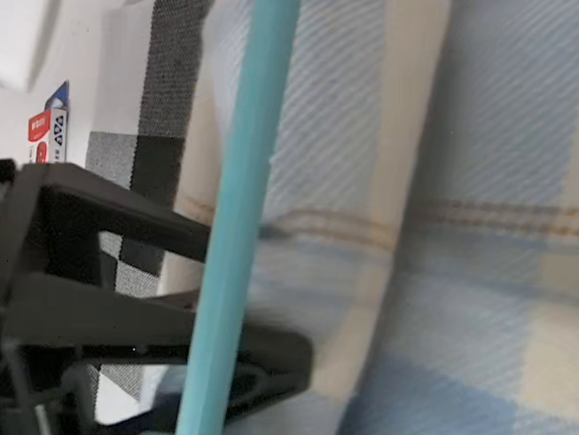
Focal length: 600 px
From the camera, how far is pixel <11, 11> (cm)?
11.0 cm
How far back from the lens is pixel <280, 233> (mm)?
170 mm
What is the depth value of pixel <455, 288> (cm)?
19.3 cm
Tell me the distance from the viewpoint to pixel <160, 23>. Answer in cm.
35.7 cm
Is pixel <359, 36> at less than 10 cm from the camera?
no
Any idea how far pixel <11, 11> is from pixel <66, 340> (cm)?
6.5 cm
